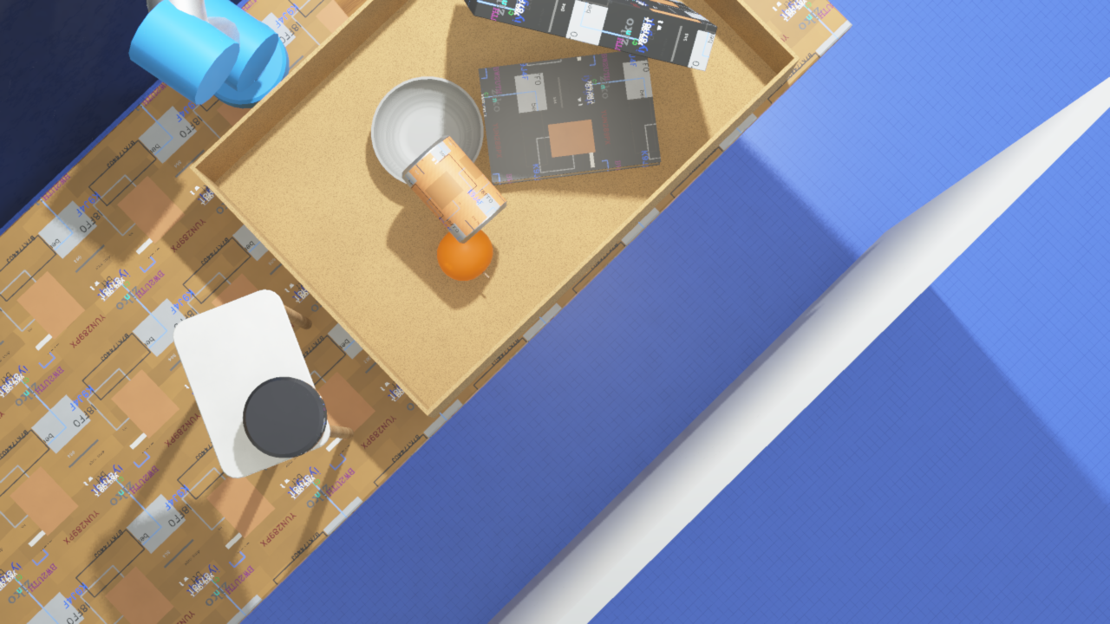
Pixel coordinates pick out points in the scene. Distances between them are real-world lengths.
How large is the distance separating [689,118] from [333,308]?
0.493 metres

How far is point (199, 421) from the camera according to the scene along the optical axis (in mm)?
2183

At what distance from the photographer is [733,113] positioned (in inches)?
87.02

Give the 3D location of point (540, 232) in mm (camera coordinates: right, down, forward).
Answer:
(-17, -97, 2199)

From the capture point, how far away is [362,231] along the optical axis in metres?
2.199

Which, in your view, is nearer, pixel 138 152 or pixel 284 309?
pixel 284 309

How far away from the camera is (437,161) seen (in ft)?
6.776

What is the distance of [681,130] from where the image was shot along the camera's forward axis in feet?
7.247

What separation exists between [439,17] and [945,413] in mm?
1182

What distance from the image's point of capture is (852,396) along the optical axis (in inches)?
115.61

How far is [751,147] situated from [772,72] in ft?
2.486

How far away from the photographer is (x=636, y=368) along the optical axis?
2.940 m

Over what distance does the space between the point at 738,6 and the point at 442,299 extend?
0.499m

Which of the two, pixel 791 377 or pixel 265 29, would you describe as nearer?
pixel 791 377

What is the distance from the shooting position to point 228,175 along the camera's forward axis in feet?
7.233

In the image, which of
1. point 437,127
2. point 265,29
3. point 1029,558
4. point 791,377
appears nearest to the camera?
point 791,377

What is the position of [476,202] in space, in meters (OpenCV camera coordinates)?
(-0.090, -0.126, 2.070)
